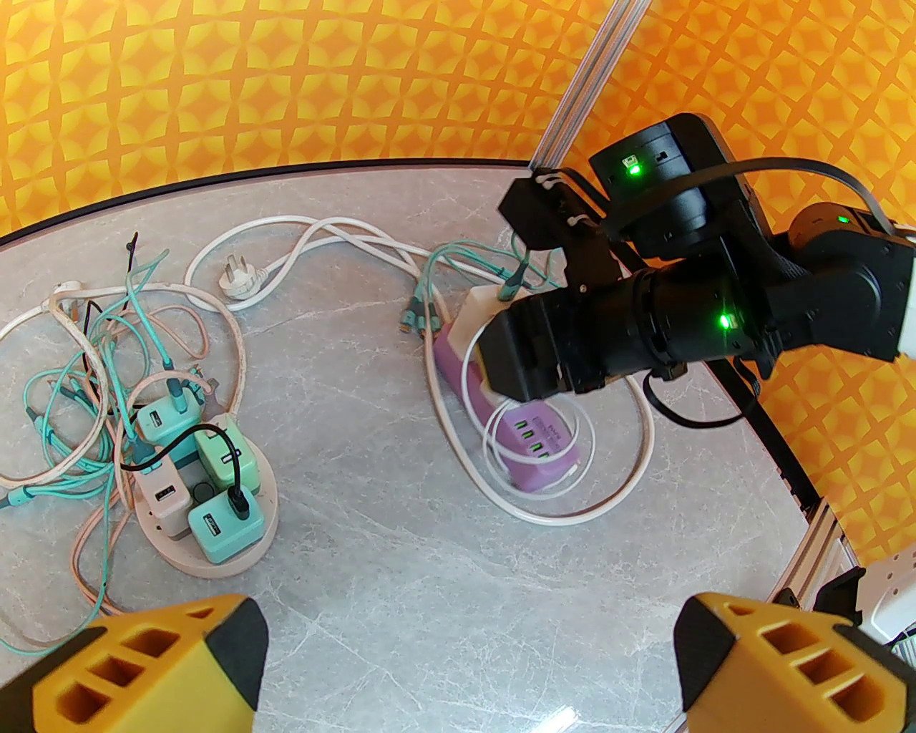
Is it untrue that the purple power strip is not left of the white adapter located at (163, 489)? no
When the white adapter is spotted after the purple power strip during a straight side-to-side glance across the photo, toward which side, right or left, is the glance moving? left
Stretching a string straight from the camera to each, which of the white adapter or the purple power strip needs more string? the purple power strip
